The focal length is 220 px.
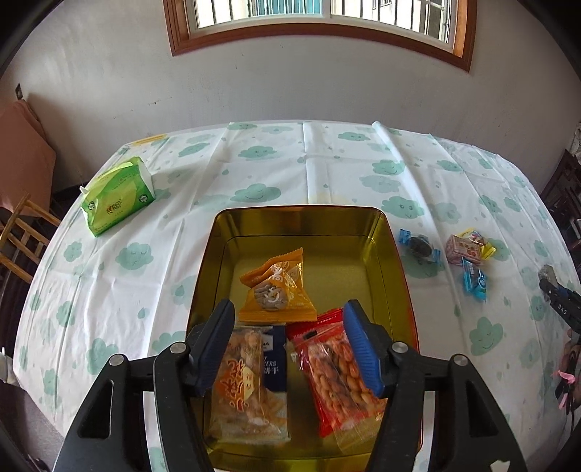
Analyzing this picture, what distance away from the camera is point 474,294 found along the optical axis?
204mm

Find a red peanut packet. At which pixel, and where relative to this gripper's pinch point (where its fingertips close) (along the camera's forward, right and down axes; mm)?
[338,367], offset (20, 38, 57)

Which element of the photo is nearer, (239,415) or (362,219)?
(239,415)

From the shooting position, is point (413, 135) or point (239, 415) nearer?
point (239, 415)

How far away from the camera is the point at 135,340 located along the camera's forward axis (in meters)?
0.192

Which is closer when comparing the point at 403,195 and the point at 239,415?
the point at 239,415

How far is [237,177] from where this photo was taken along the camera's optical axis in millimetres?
341

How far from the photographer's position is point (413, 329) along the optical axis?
14.7 cm

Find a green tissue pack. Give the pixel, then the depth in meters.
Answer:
(118, 196), 0.275 meters

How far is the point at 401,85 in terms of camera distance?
808 millimetres

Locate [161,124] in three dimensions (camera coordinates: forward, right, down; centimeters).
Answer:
(103.8, -76.4, -73.4)

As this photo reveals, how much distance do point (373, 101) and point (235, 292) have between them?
3.806 ft

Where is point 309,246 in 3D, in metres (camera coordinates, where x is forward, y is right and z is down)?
(0.256, 0.024, -0.001)

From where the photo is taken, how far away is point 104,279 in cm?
23.5

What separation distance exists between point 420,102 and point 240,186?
1.162 meters

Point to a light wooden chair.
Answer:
[22,232]

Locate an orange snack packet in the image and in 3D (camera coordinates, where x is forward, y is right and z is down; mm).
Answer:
[280,291], at (193, -8, 39)

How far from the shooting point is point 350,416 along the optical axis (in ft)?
0.416

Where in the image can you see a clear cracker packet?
[247, 392]

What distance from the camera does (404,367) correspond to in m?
0.060

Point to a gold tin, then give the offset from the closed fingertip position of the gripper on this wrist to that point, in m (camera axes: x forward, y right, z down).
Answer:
(381,232), offset (0.091, 0.098, -0.050)

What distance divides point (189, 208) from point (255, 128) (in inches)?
10.51

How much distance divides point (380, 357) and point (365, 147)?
414 mm
